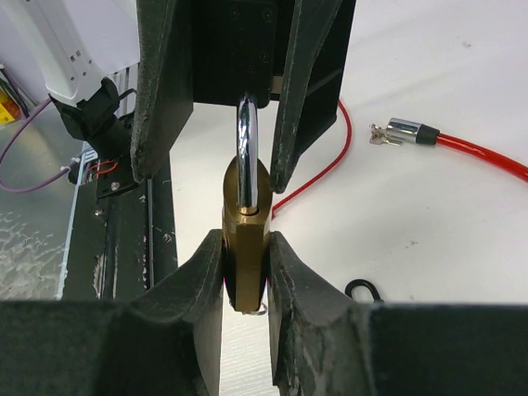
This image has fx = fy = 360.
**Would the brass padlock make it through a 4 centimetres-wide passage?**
yes

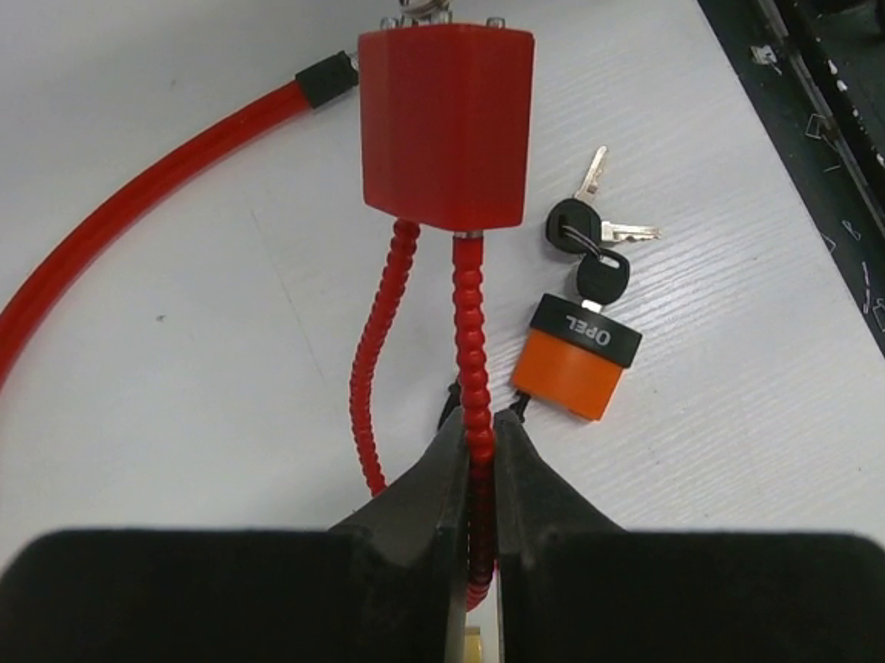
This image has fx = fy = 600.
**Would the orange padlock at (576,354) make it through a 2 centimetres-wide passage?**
no

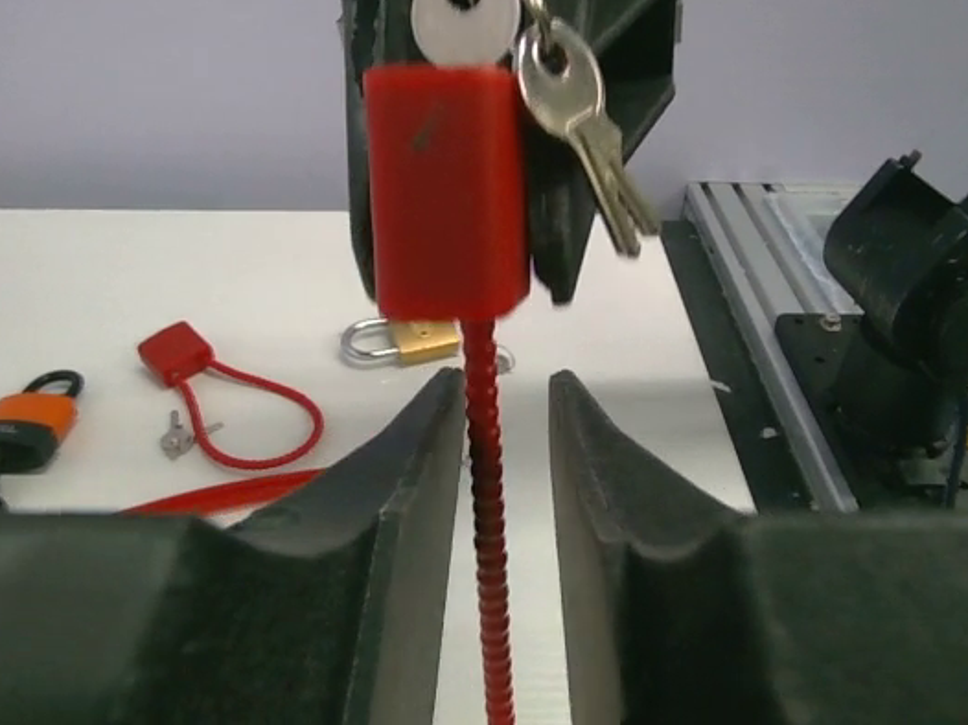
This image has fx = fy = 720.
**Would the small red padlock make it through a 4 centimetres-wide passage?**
yes

